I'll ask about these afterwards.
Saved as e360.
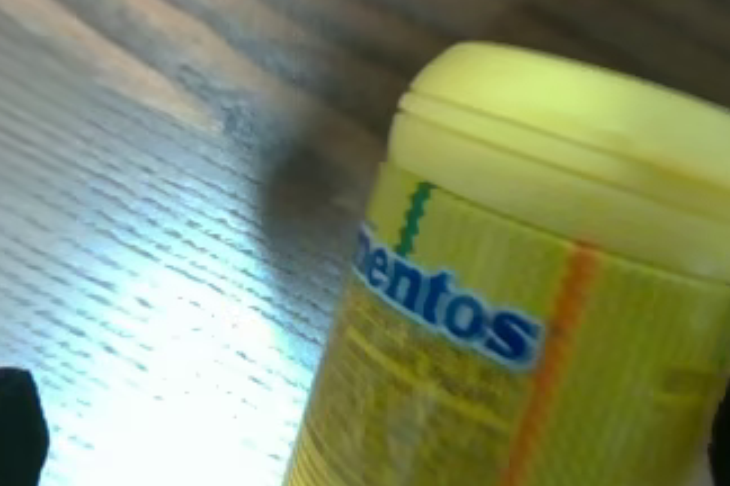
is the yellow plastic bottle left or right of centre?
right
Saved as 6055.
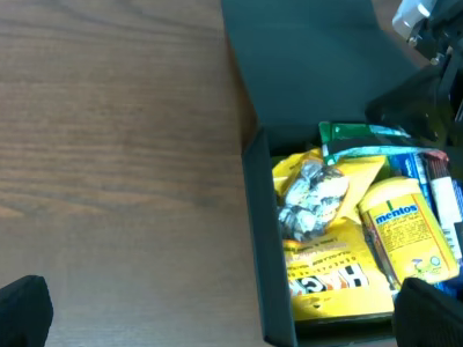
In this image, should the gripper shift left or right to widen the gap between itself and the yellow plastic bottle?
left
